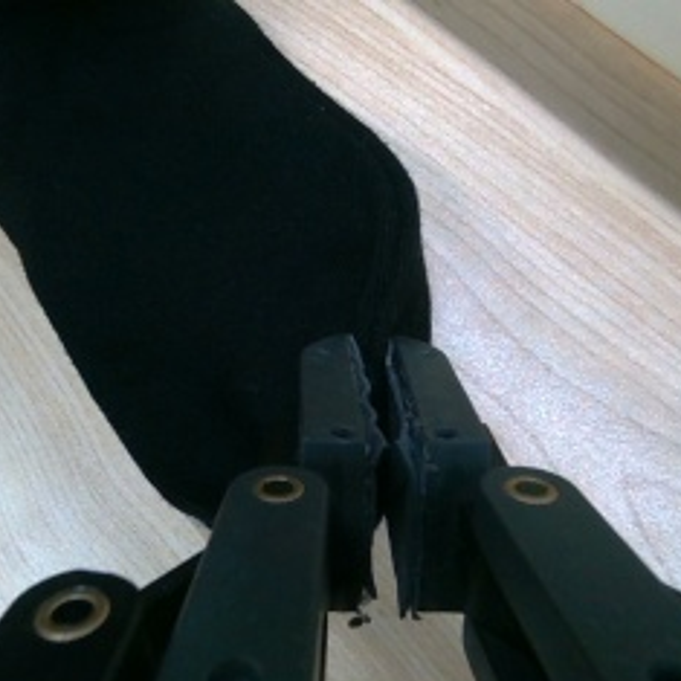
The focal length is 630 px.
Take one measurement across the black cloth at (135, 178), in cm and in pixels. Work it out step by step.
Actual size ≈ 8.0 cm
Endpoints: (25, 257), (292, 68)
Apparent size = √((292 - 25)² + (257 - 68)²) = 327 px
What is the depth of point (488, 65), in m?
0.151
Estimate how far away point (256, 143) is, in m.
0.140
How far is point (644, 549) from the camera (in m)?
0.121
